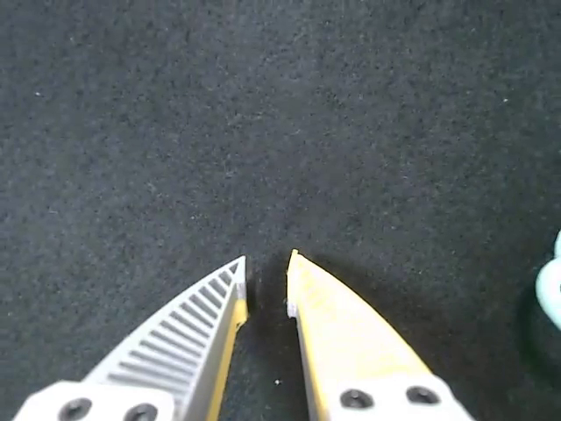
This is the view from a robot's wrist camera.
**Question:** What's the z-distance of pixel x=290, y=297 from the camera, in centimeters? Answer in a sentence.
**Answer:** The camera depth at pixel x=290, y=297 is 11.4 cm.

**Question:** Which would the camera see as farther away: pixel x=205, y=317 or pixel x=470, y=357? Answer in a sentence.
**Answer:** Comparing how far pixel x=205, y=317 and pixel x=470, y=357 are from the camera, the farther is pixel x=470, y=357.

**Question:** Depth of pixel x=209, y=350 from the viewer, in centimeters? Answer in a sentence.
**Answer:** Measured from the camera, pixel x=209, y=350 is 8.8 cm away.

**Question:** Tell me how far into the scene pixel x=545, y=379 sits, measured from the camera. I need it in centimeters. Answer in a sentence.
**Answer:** Pixel x=545, y=379 lies at roughly 12.3 cm from the camera.

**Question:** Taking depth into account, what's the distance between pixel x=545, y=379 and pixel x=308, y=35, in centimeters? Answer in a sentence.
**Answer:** Pixel x=545, y=379 and pixel x=308, y=35 are 13.4 cm apart.

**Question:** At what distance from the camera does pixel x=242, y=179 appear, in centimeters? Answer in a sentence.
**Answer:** The camera's distance to pixel x=242, y=179 comes out to 13.4 cm.

